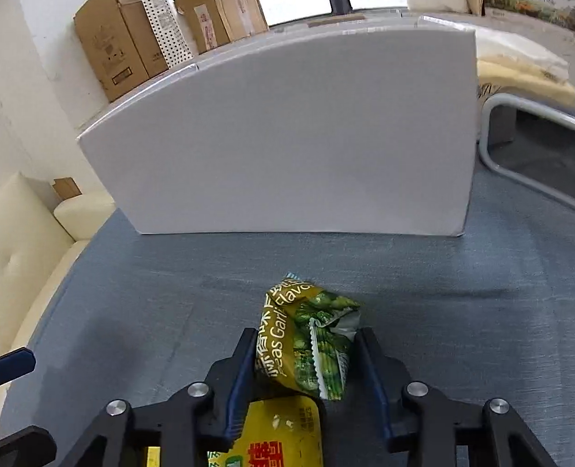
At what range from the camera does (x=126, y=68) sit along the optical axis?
649 millimetres

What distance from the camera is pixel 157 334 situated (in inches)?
6.33

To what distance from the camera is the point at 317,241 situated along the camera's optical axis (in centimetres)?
17.9

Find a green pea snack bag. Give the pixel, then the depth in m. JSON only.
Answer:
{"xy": [310, 341], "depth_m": 0.105}

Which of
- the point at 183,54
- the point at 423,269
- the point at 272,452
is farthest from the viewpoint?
the point at 183,54

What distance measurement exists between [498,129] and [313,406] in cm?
25.5

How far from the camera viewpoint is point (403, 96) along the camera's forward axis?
0.342ft

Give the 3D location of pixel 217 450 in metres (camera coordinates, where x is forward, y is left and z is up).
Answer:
(0.061, 0.022, -0.061)

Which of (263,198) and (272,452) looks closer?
(272,452)

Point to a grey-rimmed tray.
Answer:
(562, 162)

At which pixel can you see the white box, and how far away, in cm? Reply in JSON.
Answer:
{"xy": [291, 140], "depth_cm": 13.8}

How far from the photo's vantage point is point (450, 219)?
0.143 meters

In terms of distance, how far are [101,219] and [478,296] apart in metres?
0.994

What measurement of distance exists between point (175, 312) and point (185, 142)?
4.26 inches

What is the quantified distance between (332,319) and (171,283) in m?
0.131

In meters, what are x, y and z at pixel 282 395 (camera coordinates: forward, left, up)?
(0.106, 0.003, -0.069)

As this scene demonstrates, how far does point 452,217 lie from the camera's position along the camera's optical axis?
0.141 m

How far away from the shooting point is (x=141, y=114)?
5.83 inches

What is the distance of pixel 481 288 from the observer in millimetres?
120

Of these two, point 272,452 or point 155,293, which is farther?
point 155,293
